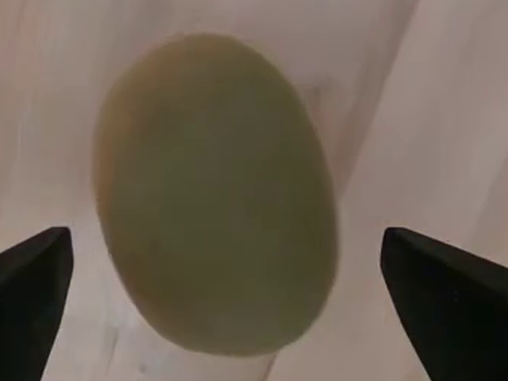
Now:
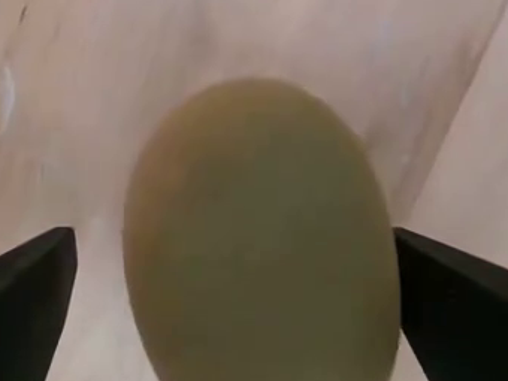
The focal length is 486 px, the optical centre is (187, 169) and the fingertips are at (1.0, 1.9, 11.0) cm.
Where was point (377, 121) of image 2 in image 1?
[321, 69]
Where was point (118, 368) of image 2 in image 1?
[105, 307]
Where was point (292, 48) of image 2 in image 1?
[239, 4]
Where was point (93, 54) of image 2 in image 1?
[59, 22]
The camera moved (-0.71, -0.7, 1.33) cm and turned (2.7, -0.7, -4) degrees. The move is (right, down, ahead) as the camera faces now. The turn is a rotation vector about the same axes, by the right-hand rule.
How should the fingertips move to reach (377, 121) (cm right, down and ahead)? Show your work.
In image 1: (321, 69)
Lens distortion: small
Without the rotation = (321, 69) rotated by (-2.7, 0.7, 4) degrees = (332, 102)
Disparity in x = 332 - 377 = -45 px
Pixels from centre = 332 - 187 = 145 px
Depth = (focal length * move right - pixels from centre * move ahead) / disparity = (486 * (-0.71) - 145 * 1.33) / (-45) = (-345.06 - 192.85) / (-45) = -537.91 / (-45) = 12.0 cm
Right of the camera = (x - centre x) * depth / focal length = (377 - 187) * 12.0 / 486 = 4.7 cm
Down from the camera = (y - centre y) * depth / focal length = (121 - 169) * 12.0 / 486 = -1.2 cm
From the fingertips = (right, down, depth) - fingertips = (4.7, -1.2, 12.0) - (1.0, 1.9, 11.0) = (3.7, -3.1, 1.0) cm
Would the fingertips close on that exact spot? no
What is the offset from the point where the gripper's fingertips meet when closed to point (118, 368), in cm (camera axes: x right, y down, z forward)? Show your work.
In image 1: (105, 307)
Lens distortion: small
Without the rotation = (105, 307) rotated by (-2.7, 0.7, 4) degrees = (100, 326)
Disparity in y = 326 - 368 = -42 px
Pixels from centre = 326 - 169 = 157 px
Depth = (focal length * move down - pixels from centre * move ahead) / disparity = (486 * (-0.7) - 157 * 1.33) / (-42) = (-340.2 - 208.81) / (-42) = -549.01 / (-42) = 13.1 cm
Right of the camera = (x - centre x) * depth / focal length = (118 - 187) * 13.1 / 486 = -1.9 cm
Down from the camera = (y - centre y) * depth / focal length = (368 - 169) * 13.1 / 486 = 5.4 cm
From the fingertips = (right, down, depth) - fingertips = (-1.9, 5.4, 13.1) - (1.0, 1.9, 11.0) = (-2.9, 3.5, 2.1) cm
Would the fingertips close on that exact spot? no
